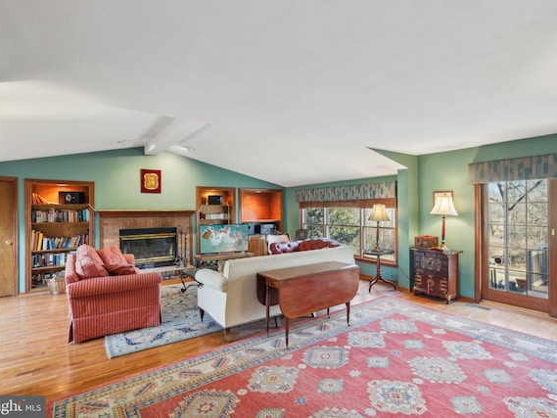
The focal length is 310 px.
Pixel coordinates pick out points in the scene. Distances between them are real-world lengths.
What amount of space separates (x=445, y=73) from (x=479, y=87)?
405 millimetres

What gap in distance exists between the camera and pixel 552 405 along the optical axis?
194cm

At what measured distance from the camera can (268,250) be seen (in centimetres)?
670

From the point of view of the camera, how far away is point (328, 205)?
263 inches

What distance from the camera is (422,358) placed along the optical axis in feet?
8.45

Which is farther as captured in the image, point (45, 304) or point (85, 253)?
point (45, 304)

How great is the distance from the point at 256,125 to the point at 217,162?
3.35 metres

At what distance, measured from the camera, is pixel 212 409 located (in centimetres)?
202

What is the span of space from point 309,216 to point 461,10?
20.2 feet

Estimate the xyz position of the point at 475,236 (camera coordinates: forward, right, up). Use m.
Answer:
(4.09, 2.71, -0.38)

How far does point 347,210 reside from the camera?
6.44m

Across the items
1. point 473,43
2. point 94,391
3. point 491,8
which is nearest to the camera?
point 491,8

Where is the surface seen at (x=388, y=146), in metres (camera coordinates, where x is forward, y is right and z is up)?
(4.18, 1.53, 0.87)

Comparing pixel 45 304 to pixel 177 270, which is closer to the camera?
pixel 45 304

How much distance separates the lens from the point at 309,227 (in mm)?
7318

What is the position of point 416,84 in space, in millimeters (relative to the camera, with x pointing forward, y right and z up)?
(2082, 960, 863)

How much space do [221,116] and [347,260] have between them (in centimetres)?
244

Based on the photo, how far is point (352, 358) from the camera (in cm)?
262

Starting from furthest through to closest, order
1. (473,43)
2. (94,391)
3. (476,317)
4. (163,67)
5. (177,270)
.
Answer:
(177,270), (476,317), (94,391), (163,67), (473,43)

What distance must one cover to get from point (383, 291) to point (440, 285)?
0.90m

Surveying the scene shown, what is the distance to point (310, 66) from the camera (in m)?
1.82

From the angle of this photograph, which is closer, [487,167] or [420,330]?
[420,330]

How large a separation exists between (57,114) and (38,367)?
219 cm
